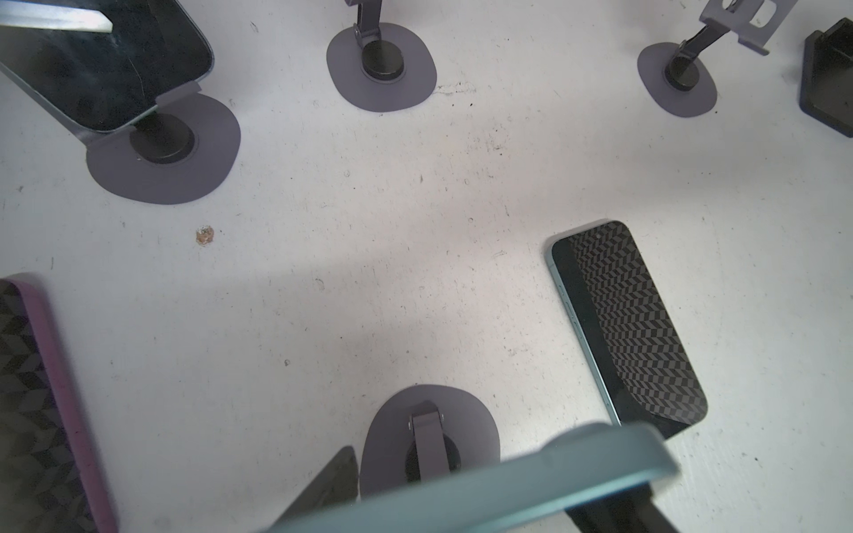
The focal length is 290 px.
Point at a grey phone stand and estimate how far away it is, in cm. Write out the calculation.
Position in the image: (380, 61)
Edges: (344, 30), (417, 104)
Span in pixels = √((417 - 344)² + (104 - 30)²) = 104 px
Actual span ≈ 8.7 cm
Distance = focal length · actual span / span in pixels = 290 · 8.7 / 104 = 24.3 cm
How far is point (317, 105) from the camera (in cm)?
22.8
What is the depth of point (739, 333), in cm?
23.9
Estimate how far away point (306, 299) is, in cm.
19.2
